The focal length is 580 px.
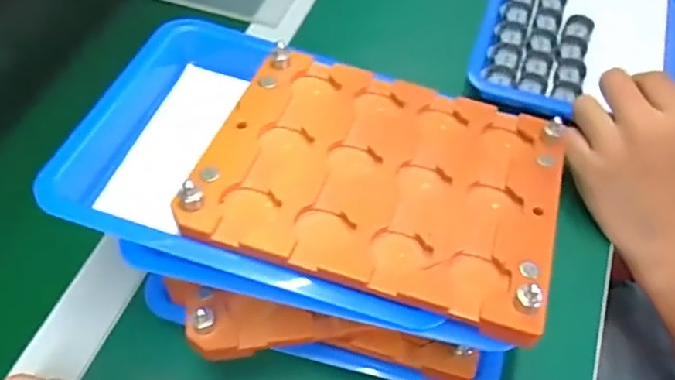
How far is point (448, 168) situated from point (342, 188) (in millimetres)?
63

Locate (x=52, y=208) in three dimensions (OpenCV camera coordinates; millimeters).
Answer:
(-140, 10, 291)

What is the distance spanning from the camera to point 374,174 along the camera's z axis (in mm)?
319

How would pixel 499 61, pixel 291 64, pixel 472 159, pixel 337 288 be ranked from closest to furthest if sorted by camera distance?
pixel 337 288 → pixel 472 159 → pixel 291 64 → pixel 499 61

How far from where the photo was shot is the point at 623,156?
374 mm

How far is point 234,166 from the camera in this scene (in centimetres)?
31.3

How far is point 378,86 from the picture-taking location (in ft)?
1.204

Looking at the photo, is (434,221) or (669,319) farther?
(669,319)

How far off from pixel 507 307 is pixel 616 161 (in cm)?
17.1

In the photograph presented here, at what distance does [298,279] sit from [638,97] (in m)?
0.268

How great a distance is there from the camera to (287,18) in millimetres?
539

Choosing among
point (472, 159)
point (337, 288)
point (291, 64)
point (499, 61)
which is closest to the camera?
point (337, 288)

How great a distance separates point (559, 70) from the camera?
19.32 inches

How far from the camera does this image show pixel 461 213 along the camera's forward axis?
304 millimetres

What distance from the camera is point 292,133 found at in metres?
0.334

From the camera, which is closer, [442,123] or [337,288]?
[337,288]

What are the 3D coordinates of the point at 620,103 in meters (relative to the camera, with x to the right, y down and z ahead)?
(0.193, -0.059, 0.392)

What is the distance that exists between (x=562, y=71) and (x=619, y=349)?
0.238 meters

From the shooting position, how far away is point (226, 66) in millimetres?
396

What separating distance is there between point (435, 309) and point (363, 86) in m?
0.158

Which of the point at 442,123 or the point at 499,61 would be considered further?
the point at 499,61

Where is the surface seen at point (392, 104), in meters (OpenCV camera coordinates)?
(0.034, -0.052, 0.356)

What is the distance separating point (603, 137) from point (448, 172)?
0.139 metres
